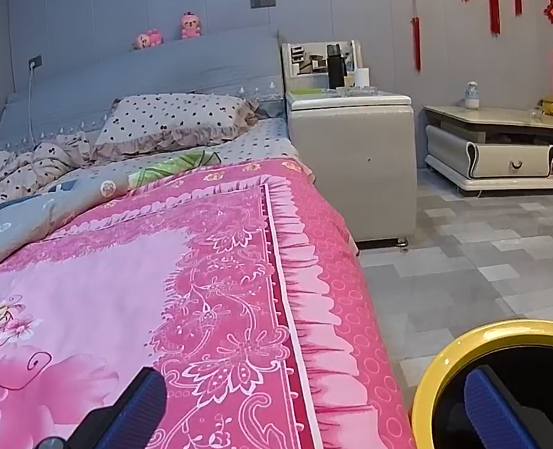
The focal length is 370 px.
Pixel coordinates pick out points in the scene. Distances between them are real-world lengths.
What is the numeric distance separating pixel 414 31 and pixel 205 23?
1364mm

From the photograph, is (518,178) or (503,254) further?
(518,178)

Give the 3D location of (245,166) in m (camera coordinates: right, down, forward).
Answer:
(-0.071, -0.131, 0.828)

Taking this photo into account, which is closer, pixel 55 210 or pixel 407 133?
pixel 55 210

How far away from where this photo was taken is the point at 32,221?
70.4cm

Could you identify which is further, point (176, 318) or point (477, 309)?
point (477, 309)

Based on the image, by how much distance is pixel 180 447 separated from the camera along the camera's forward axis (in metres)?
0.190

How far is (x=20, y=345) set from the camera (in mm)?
339

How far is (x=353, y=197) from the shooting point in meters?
1.381

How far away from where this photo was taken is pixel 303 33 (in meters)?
2.164

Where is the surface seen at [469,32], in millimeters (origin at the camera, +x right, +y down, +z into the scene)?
(1299, -1397, 2103)

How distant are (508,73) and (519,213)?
127.8 cm

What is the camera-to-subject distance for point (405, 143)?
4.237 feet

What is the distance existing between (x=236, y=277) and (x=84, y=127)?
205.7 centimetres

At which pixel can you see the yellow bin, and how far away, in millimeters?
[548, 338], 297 millimeters

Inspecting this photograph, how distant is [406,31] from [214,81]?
129.8 centimetres

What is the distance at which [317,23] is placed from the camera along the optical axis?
2.139m

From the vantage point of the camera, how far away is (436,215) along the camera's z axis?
1.719 m
